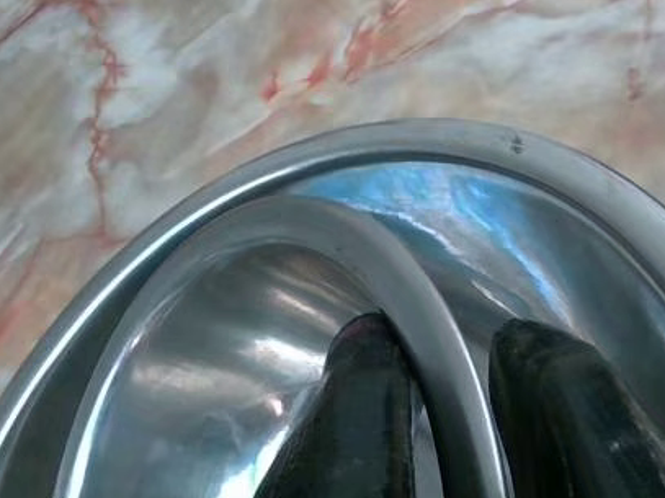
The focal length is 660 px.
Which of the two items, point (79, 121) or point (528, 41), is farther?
point (79, 121)

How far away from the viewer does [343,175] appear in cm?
15.7

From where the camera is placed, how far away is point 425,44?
0.24m

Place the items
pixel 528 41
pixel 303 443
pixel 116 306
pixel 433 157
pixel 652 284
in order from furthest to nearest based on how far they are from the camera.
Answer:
pixel 528 41, pixel 116 306, pixel 433 157, pixel 652 284, pixel 303 443

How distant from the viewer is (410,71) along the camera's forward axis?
0.769 ft

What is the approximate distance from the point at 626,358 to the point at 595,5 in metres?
0.14

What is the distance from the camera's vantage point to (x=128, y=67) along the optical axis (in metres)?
0.36

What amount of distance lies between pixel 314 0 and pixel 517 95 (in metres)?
0.13

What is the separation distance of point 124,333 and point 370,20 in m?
0.17

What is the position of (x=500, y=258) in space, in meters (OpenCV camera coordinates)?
(0.034, 0.002, 0.133)

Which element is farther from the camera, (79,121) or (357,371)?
(79,121)

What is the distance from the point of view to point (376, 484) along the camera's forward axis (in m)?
0.06

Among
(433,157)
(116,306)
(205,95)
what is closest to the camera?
(433,157)

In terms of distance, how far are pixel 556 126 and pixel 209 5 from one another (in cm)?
23.2

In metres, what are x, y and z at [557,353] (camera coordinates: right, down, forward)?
(0.027, 0.013, 0.078)

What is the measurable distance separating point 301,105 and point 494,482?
204 mm

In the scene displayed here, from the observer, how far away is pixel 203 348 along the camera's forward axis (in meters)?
0.15

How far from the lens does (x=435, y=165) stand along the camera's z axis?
14.2 cm

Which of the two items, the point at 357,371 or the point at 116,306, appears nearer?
the point at 357,371

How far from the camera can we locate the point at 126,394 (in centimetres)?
15.7

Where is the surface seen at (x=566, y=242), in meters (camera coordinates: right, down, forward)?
(0.044, -0.001, 0.123)

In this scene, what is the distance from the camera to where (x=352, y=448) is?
0.210ft

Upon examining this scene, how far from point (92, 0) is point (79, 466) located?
0.38 metres
